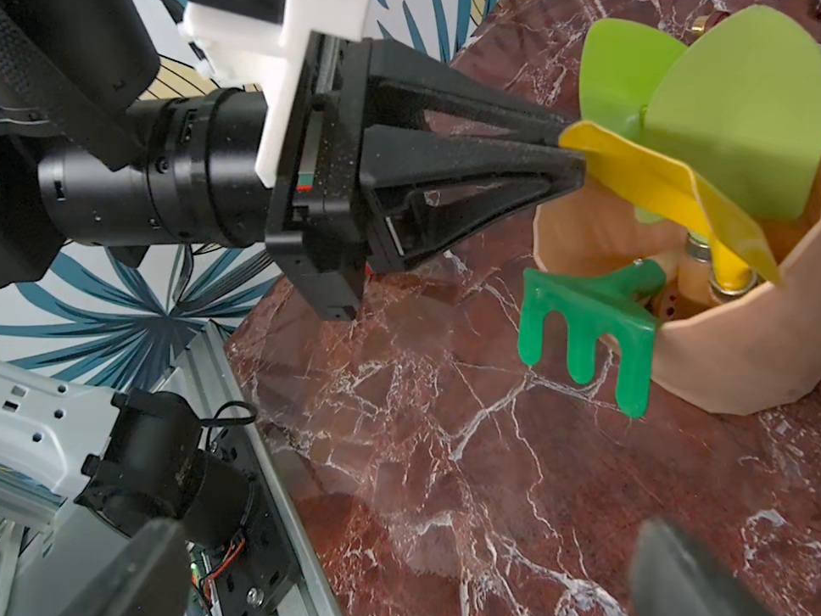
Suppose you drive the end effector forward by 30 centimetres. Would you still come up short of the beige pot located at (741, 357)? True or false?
False.
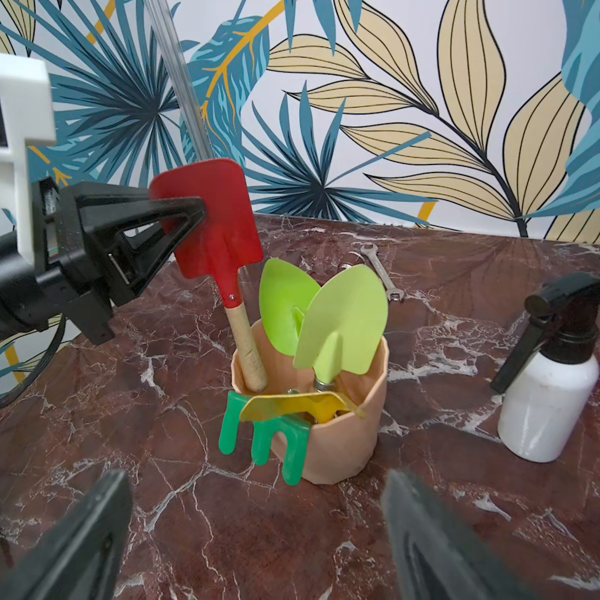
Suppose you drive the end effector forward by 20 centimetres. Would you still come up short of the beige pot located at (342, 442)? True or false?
False.
